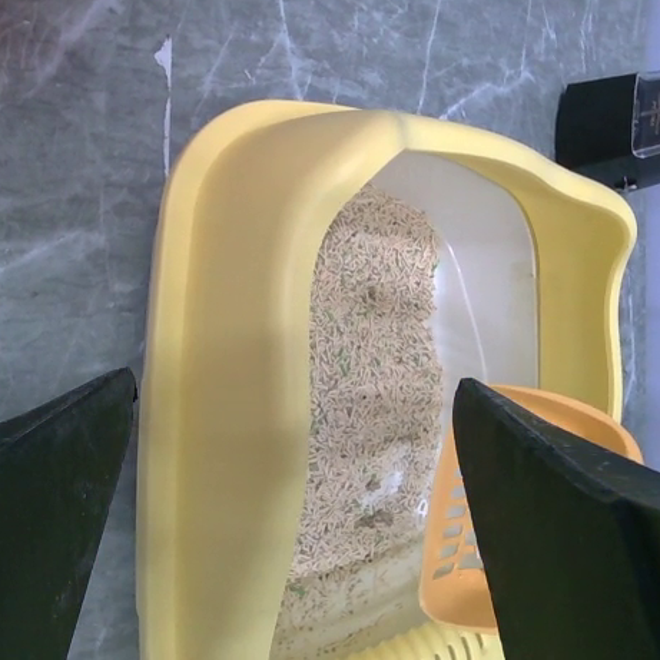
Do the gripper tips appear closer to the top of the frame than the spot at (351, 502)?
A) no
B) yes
B
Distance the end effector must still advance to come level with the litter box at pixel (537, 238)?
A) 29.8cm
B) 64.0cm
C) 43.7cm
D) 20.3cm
D
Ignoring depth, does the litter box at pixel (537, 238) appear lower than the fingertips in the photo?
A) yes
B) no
B
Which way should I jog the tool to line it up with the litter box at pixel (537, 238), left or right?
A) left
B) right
B
